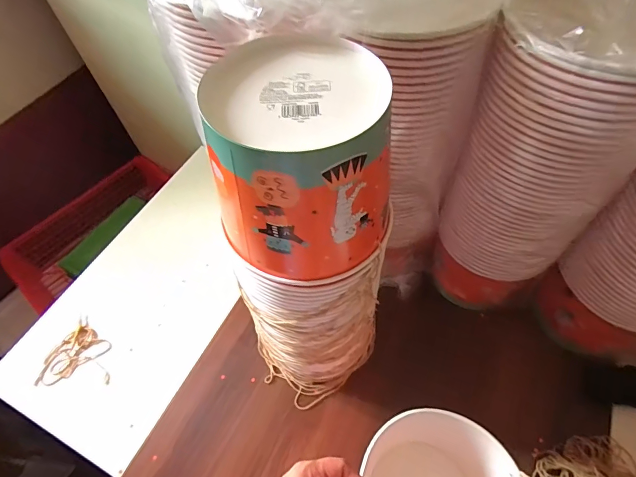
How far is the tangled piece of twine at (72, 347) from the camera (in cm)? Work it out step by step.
Edges: (35, 378), (110, 378)
Actual size ≈ 11.7 cm
Size in pixels = 110 − 35 = 75 px
Focal length ≈ 380 px
Depth = focal length × actual size ÷ size in pixels = 380 × 11.7 ÷ 75 = 59.3 cm
